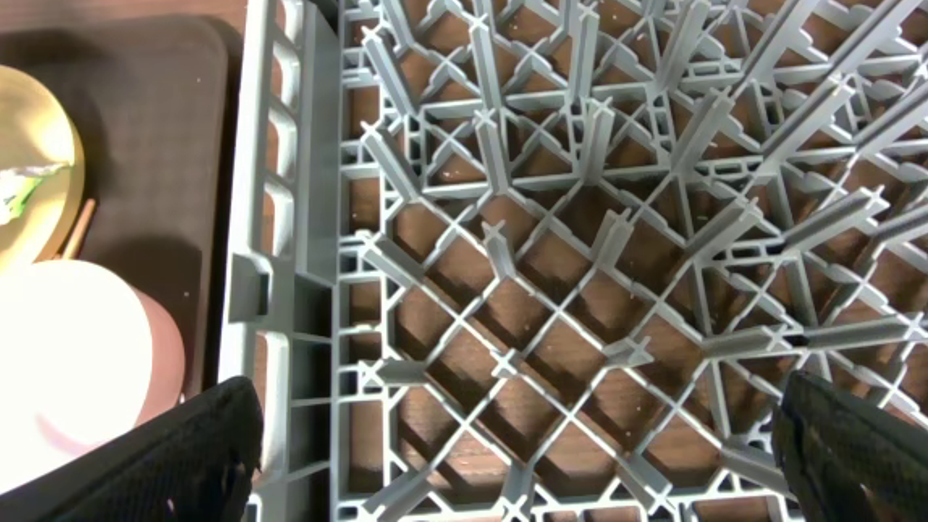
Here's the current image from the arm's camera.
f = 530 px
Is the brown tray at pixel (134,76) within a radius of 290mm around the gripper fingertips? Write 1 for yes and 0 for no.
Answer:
0
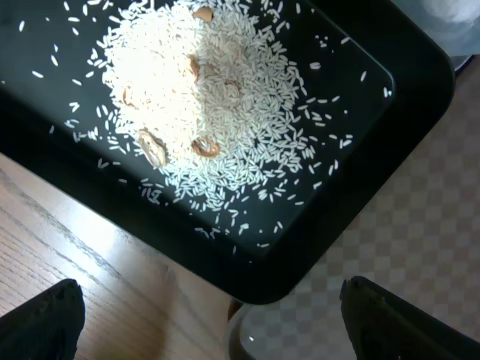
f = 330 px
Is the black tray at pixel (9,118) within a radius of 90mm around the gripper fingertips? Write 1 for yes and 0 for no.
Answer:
0
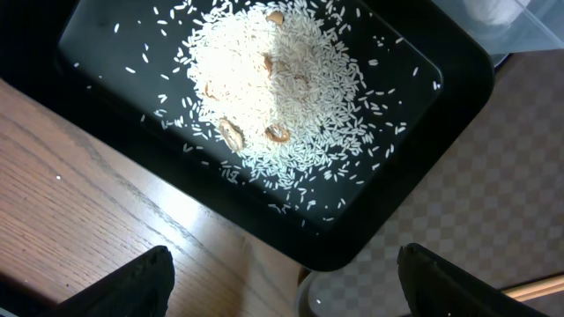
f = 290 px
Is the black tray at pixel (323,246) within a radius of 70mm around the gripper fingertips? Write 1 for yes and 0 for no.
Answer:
0
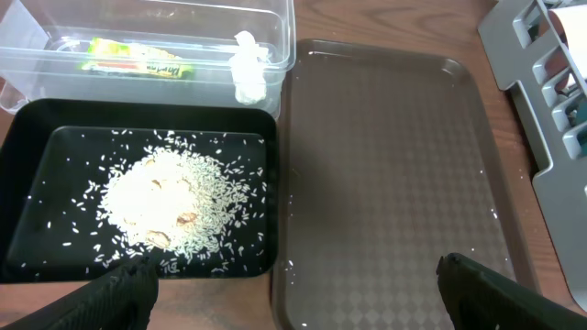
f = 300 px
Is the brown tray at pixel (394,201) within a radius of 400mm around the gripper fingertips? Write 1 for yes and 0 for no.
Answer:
1
